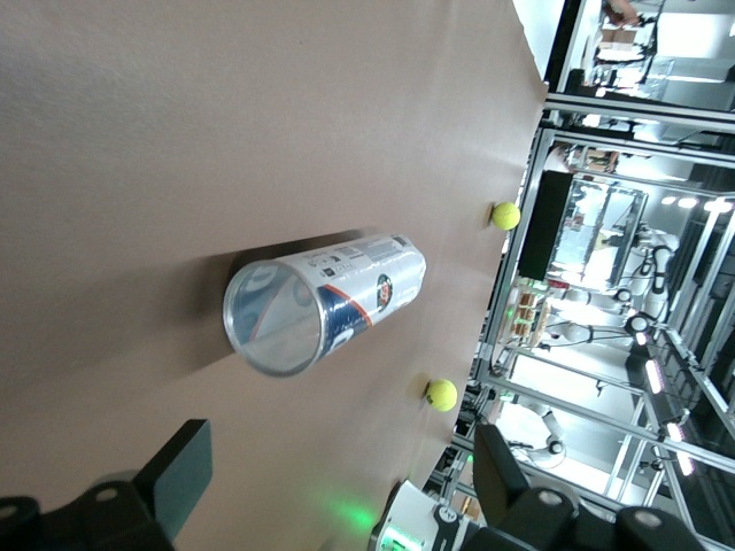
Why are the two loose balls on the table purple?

They aren't purple; they're yellow-green.

Tell me how far into the scene pixel (539, 251) sits, measured from the camera. (Unit: centimeters) Roughly is fine. Don't use digits.

Two hundred four centimetres.

From where this photo was taken, how far away is the can at (345, 286) in centimeters? Roughly is fine. Don't use digits.

Thirty centimetres.

Tell me how much more distant pixel (199, 237) is than pixel (52, 51). (Unit: centimeters) Roughly is fine. Don't use digits.

Nine centimetres.

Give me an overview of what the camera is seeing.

The view is turned sideways and shows a tan tabletop with a clear plastic tube that has a printed label, along with a couple of small balls. Dark gripper fingers show at the bottom edge, near a white device with a green light. Beyond the table is a lab-like space with metal frames, robot arms and bright lights.

